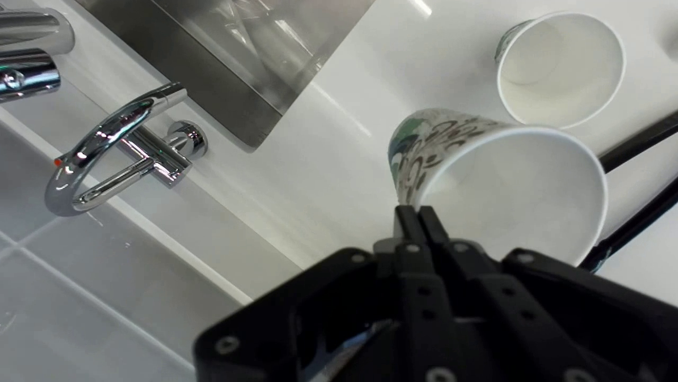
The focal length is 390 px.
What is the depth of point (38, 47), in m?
0.46
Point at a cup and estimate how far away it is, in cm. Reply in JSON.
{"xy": [559, 56], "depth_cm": 38.2}
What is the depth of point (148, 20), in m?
0.47
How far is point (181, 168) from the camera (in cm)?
45.7
